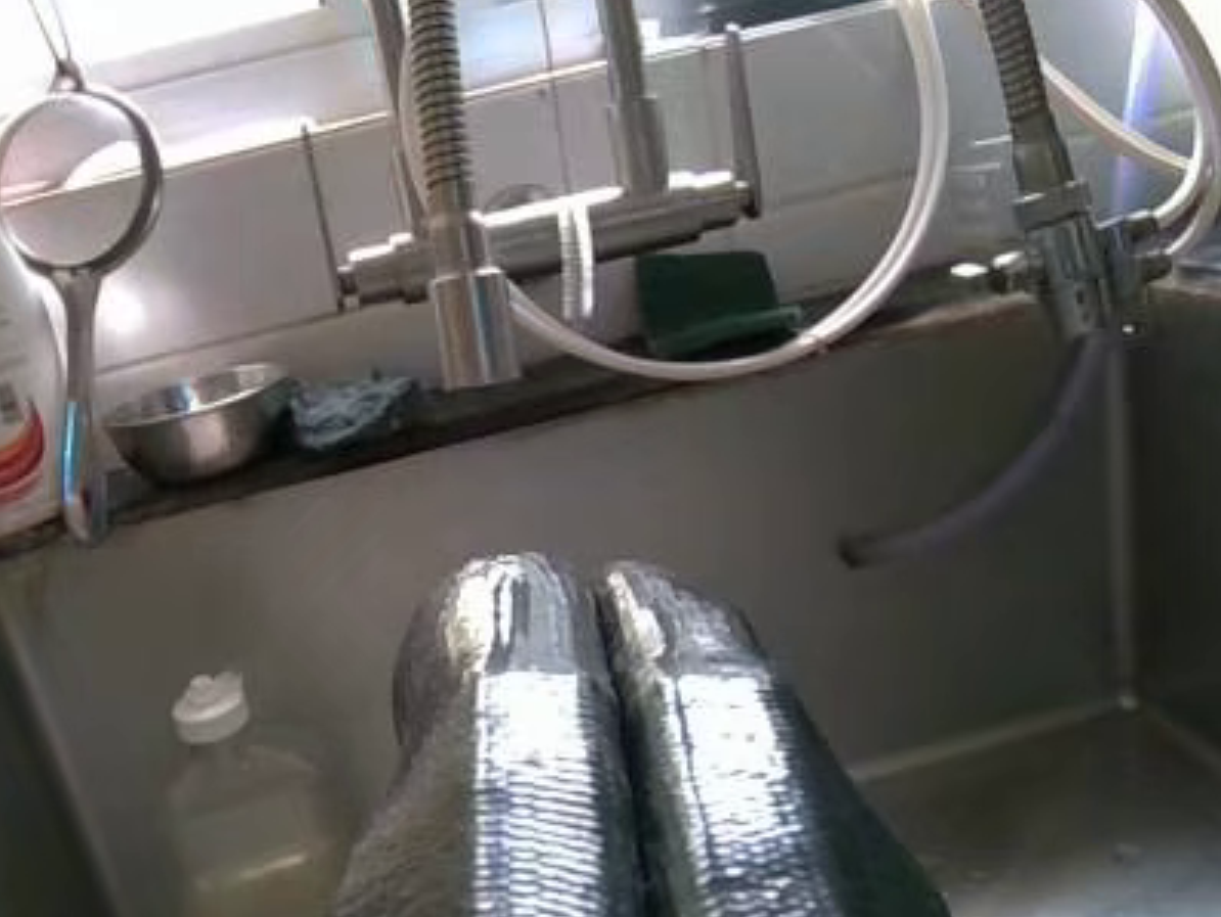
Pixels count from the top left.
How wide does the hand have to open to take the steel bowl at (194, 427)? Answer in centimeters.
Around 7.5 cm
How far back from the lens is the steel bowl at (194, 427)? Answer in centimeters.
Around 51.9 cm
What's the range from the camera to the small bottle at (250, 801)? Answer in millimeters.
Around 497 mm
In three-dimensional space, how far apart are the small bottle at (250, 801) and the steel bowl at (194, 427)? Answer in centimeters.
Around 15.9 cm
